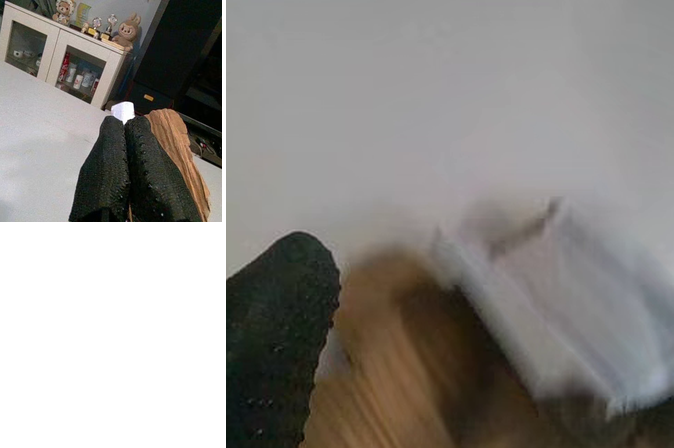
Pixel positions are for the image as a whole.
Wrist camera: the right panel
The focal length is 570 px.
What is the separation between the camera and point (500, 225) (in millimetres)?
189

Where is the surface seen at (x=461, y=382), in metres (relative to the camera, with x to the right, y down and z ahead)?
(0.003, 0.043, 0.151)

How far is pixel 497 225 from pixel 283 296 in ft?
0.384

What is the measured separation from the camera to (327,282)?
0.098m

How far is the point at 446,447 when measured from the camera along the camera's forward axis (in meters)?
0.143

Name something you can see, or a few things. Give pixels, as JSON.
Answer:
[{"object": "wrapper", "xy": [557, 371]}]

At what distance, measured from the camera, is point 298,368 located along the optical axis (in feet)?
0.269

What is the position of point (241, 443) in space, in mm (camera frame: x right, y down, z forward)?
(-24, 25, 65)

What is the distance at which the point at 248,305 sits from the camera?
7.3 centimetres

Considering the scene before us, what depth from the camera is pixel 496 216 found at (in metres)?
0.192

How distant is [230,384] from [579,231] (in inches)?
5.49

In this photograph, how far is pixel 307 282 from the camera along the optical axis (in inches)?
3.49

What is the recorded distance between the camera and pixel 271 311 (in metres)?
0.075
